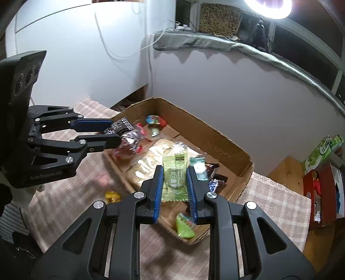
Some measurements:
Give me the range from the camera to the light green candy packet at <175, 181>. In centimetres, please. About 12 centimetres.
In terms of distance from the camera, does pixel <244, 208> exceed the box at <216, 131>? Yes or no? No.
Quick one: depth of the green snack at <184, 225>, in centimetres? About 15 centimetres.
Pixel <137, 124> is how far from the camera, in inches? About 12 inches.
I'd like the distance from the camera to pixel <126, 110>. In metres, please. About 0.27 metres.
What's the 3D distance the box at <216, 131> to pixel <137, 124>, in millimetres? About 174 millimetres.
